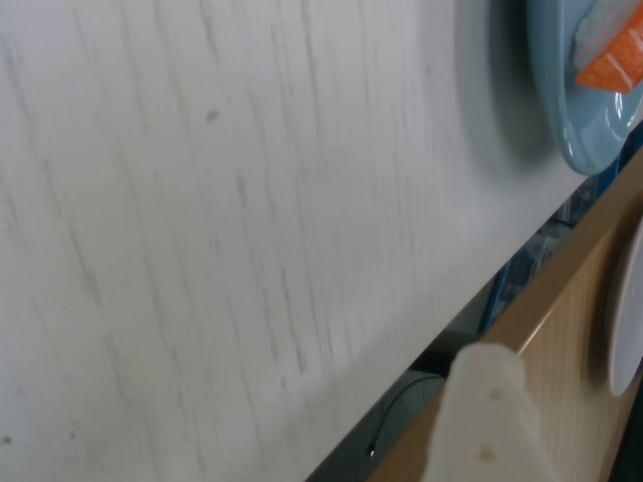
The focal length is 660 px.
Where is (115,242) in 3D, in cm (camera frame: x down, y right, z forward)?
(0.1, -4.2, 12.0)

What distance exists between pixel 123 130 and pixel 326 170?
0.201ft

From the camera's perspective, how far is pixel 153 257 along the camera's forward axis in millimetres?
128

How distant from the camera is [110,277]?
0.396 feet

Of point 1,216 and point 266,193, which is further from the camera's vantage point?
point 266,193

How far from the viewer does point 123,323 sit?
126 millimetres

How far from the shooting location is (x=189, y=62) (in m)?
0.124

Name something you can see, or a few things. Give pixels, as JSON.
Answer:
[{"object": "white plate", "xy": [631, 311]}]

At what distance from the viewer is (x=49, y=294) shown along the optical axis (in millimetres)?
111

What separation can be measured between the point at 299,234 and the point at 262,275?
15mm

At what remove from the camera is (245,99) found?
13.8 cm

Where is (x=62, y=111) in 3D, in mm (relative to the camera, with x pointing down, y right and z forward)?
(-21, -46, 106)

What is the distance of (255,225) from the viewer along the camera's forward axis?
150 millimetres

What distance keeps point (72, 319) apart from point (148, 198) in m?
0.026

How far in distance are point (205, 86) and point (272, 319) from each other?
0.061 m

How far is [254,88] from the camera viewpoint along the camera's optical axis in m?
0.140

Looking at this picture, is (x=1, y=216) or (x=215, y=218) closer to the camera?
(x=1, y=216)
